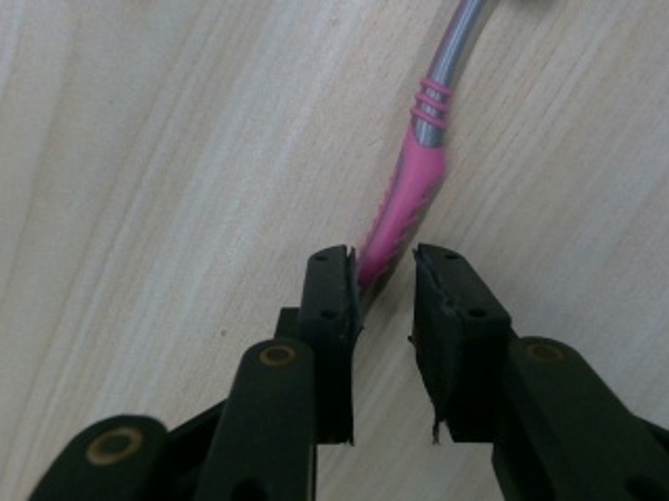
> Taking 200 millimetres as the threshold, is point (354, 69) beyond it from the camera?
no
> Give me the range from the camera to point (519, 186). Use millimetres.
about 113 millimetres
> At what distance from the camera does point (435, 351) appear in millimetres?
about 82 millimetres
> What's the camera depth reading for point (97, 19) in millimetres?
about 123 millimetres
